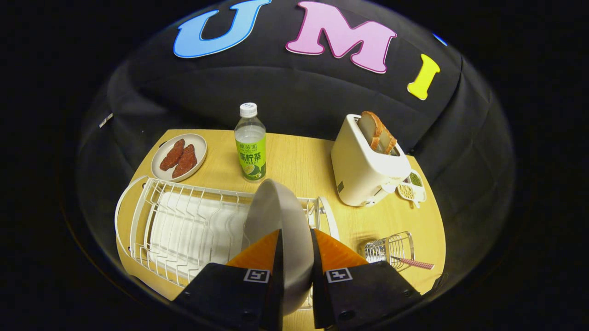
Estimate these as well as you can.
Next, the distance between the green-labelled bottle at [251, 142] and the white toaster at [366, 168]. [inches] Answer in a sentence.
The green-labelled bottle at [251, 142] and the white toaster at [366, 168] sit about 8.3 in from each other.
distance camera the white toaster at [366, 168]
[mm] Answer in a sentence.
From the viewpoint of this photo, the white toaster at [366, 168] is 253 mm away.
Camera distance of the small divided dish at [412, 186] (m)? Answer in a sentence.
The small divided dish at [412, 186] lies at roughly 0.383 m from the camera.
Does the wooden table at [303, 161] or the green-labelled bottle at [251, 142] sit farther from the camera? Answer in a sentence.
Of the wooden table at [303, 161] and the green-labelled bottle at [251, 142], the one sitting further away is the wooden table.
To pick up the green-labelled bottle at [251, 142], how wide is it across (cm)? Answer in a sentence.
Width-wise, the green-labelled bottle at [251, 142] comes in at 5.4 cm.
